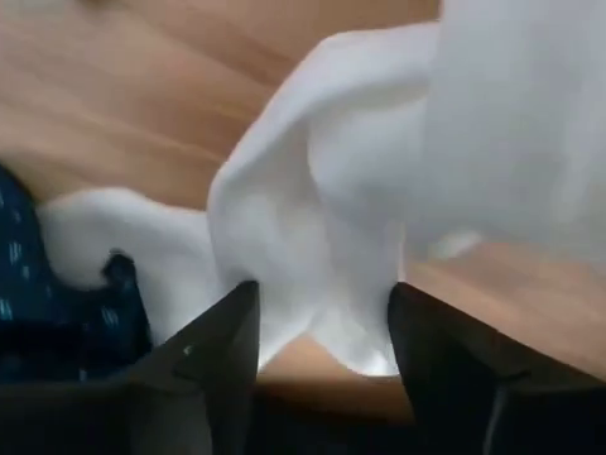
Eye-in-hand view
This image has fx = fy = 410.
Q: Work out how far the white sock at column 323, row 253 is from the camera's viewpoint.
[A] 16 millimeters [B] 60 millimeters [C] 31 millimeters [D] 117 millimeters
A: [D] 117 millimeters
Q: Can you tell me which is farther away, the surface at column 105, row 30 or the surface at column 154, row 368?
[A] the surface at column 154, row 368 [B] the surface at column 105, row 30
A: [B] the surface at column 105, row 30
Q: Give the 3D distance separating the surface at column 433, row 152 and the white sock at column 323, row 253.
[A] 23 millimeters [B] 71 millimeters [C] 40 millimeters [D] 13 millimeters
A: [C] 40 millimeters
